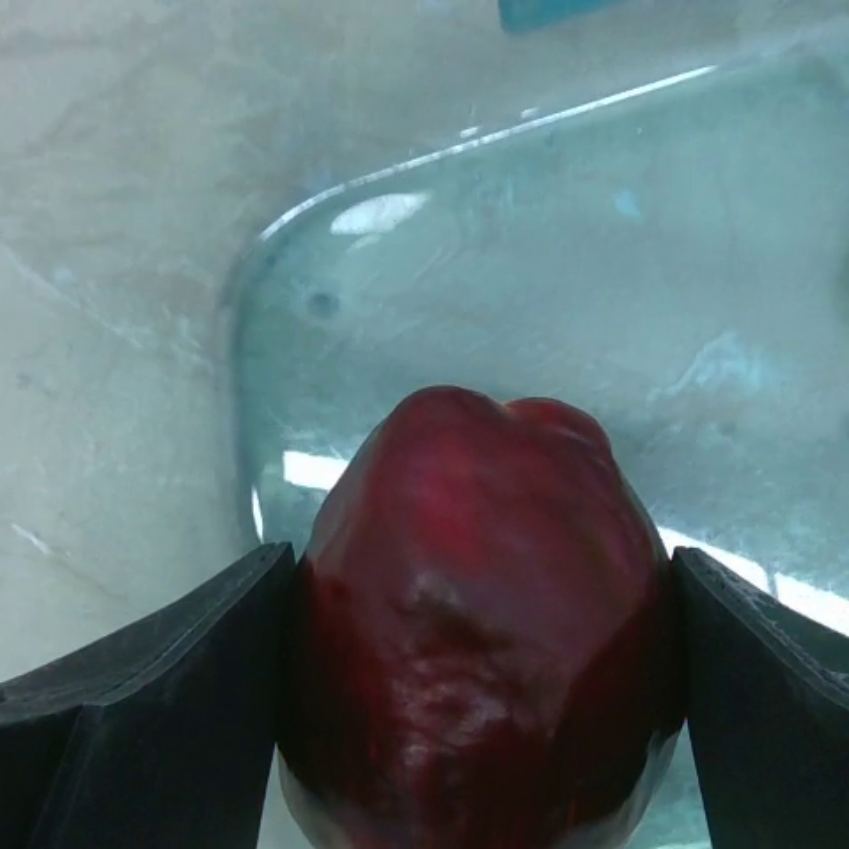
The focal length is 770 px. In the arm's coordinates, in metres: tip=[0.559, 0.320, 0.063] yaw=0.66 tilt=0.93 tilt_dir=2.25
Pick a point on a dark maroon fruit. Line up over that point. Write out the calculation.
Dark maroon fruit: at (481, 605)
Where the gripper would land: (488, 572)
Gap right in the picture ≈ 0.001 m
Gap up in the picture ≈ -0.002 m
Picture right, in the arm's axes = (cos(yaw), sin(yaw)) = (cos(0.66), sin(0.66)) = (0.790, 0.613)
Picture up, in the arm's axes = (-sin(yaw), cos(yaw)) = (-0.613, 0.790)
Move = gap right × picture right + gap up × picture up = 0.001 × (0.790, 0.613) + (-0.002) × (-0.613, 0.790) = (0.002, -0.001) m
New position = tip + move = (0.559, 0.320) + (0.002, -0.001) = (0.561, 0.319) m
Length of the move = √(0.002² + (-0.001)²) = 0.002 m
Lined up already (within 0.02 m)? 0.002 < 0.02, so yes
